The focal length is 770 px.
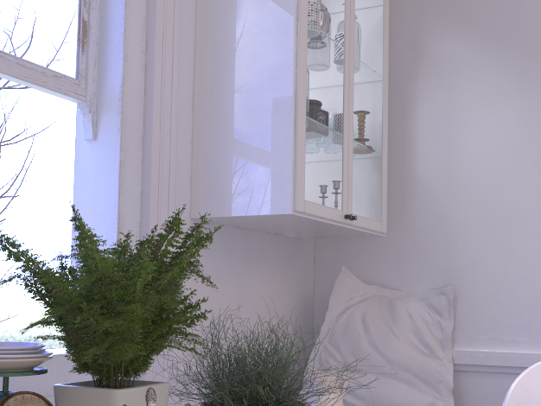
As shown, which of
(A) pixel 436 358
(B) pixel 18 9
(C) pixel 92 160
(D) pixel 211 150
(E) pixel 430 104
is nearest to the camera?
(B) pixel 18 9

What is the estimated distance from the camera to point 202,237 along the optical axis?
59.5 inches

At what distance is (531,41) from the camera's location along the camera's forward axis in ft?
10.0

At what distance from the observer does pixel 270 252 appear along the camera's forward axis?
3.07 meters

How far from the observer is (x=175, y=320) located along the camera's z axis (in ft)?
5.15

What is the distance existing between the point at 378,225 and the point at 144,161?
1023 millimetres

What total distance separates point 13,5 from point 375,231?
152 centimetres

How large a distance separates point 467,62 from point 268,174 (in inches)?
46.7

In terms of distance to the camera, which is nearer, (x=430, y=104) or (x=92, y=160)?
(x=92, y=160)

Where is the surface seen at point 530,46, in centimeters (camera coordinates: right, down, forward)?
(104, -63, 305)

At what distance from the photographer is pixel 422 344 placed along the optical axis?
302cm

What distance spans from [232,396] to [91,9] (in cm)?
135

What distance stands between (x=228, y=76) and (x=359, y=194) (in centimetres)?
68

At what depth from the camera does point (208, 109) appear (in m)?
2.62

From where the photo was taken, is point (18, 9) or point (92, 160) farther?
point (92, 160)

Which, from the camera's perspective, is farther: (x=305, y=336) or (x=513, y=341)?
(x=305, y=336)

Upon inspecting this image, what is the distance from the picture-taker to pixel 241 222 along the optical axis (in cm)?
270

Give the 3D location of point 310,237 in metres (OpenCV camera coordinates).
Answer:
(0.17, 0.15, 3.26)

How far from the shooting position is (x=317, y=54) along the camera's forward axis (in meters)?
2.61

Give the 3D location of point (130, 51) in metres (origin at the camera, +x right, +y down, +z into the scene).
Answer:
(-0.43, -0.46, 2.44)

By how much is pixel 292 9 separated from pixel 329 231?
880 millimetres

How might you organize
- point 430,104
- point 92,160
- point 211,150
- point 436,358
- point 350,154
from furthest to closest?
point 430,104
point 436,358
point 350,154
point 211,150
point 92,160

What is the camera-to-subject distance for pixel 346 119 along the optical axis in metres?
2.80
